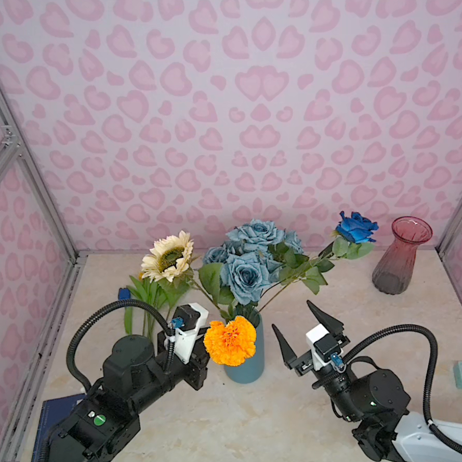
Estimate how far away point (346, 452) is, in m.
0.85
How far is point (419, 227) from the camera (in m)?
1.01
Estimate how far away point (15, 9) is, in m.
0.77
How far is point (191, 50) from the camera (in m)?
0.83
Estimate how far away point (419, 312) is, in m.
1.08
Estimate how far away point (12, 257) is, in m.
0.96
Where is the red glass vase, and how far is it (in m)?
(393, 274), 1.070 m
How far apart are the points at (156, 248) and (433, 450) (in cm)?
52.3
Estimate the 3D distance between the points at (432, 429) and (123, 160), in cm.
90.8
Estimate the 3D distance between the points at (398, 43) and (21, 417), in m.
1.20
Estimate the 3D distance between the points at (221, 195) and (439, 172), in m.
0.60
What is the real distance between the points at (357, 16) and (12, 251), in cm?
94.9
